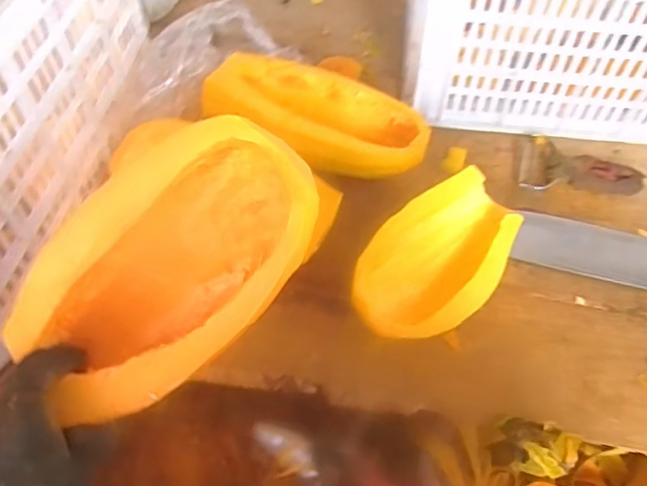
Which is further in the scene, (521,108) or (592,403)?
(521,108)

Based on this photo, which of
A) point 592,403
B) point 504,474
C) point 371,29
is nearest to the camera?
point 592,403

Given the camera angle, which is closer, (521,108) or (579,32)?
(579,32)

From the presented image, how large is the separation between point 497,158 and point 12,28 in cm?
57.0

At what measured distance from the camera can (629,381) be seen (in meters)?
0.580

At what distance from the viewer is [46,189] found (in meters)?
0.583

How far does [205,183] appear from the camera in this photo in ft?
1.305

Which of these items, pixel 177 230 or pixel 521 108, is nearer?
pixel 177 230

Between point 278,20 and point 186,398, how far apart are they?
60.5cm

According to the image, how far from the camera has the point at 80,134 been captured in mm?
625

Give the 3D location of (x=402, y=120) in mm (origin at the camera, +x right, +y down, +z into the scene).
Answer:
(101, -158, 707)

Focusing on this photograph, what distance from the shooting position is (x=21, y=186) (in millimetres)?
542

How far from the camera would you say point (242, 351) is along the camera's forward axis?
0.600m

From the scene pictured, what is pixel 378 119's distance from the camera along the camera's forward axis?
0.719 m

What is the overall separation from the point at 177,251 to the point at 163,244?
0.012 metres

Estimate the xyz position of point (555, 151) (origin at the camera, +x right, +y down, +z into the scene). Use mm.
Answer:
(308, -123, 728)

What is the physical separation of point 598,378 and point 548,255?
6.18 inches

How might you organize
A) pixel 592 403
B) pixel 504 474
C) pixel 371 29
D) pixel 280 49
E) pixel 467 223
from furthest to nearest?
pixel 371 29 > pixel 280 49 > pixel 504 474 > pixel 467 223 > pixel 592 403

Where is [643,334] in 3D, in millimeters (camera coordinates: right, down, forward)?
(351, 99, 610)

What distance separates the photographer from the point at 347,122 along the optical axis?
735 mm

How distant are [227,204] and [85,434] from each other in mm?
181

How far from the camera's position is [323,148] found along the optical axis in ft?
2.030

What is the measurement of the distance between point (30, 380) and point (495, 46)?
1.930 ft
